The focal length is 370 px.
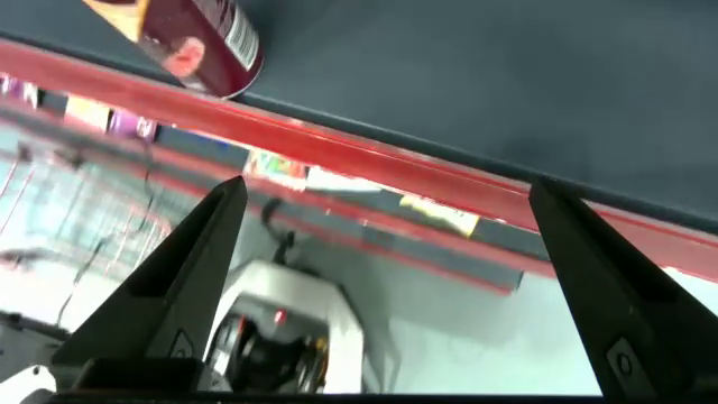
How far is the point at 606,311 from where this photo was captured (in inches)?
3.39

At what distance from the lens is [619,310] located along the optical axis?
8.1cm

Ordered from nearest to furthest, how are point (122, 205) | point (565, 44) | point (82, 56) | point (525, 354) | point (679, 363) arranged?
1. point (679, 363)
2. point (565, 44)
3. point (82, 56)
4. point (525, 354)
5. point (122, 205)

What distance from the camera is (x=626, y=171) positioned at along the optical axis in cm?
22.6

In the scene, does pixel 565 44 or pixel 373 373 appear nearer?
pixel 565 44

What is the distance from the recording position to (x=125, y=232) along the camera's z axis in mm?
1343

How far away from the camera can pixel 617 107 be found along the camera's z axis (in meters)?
0.23

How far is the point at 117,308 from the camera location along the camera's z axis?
7.5cm

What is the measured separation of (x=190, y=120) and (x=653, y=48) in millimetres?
327

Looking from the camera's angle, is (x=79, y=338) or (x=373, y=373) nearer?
(x=79, y=338)

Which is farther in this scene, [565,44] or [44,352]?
[44,352]

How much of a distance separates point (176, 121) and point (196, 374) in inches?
10.61

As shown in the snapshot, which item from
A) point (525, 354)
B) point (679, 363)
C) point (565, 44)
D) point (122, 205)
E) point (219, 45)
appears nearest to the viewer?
point (679, 363)

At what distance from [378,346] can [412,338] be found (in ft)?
0.36

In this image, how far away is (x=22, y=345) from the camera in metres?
0.38

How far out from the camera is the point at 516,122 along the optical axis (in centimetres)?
23.9

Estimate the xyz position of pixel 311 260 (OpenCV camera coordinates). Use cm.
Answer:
(-14.6, 18.4, 118.2)

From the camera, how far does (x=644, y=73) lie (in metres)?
0.24

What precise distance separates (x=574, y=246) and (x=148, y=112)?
0.31 meters

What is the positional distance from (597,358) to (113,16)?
23.1 cm

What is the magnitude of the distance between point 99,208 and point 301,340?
974mm

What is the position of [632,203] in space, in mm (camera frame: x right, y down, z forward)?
(167, 0, 223)

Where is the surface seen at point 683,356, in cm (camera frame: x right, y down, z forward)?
(5.9, 2.8, 6.7)
